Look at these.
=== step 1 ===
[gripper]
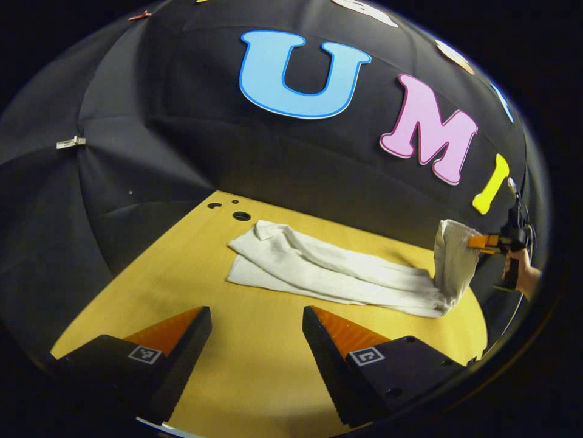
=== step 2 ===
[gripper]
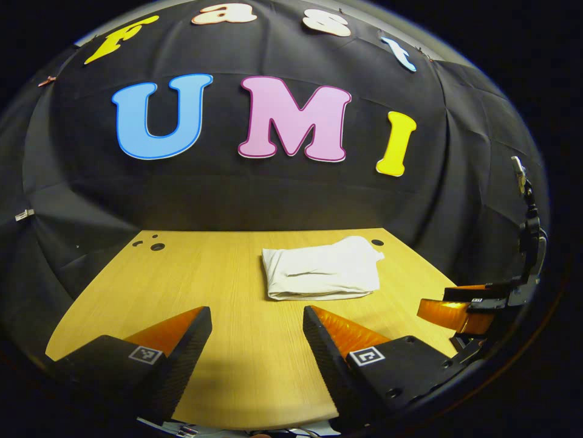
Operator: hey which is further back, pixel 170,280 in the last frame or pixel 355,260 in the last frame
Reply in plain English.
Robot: Pixel 355,260 in the last frame, I'd say.
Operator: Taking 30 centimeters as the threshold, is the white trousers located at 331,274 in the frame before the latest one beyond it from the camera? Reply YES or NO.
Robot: YES
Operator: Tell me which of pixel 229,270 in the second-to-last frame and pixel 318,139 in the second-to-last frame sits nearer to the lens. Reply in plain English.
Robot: Pixel 229,270 in the second-to-last frame is closer to the camera.
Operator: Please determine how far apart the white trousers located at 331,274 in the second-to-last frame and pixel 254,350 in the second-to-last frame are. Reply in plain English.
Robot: approx 25.7 centimeters
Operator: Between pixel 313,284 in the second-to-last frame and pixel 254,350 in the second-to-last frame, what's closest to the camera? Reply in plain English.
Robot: Pretty sure it's pixel 254,350 in the second-to-last frame.
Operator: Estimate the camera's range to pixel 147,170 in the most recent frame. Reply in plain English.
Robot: Looks like 47.9 centimeters.
